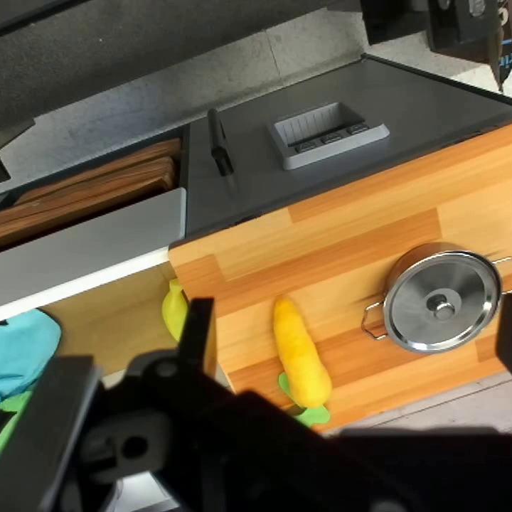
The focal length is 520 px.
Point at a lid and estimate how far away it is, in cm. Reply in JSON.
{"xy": [446, 290], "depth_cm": 43.2}
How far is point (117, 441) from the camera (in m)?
0.100
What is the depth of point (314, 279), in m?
0.449
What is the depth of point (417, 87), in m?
0.627
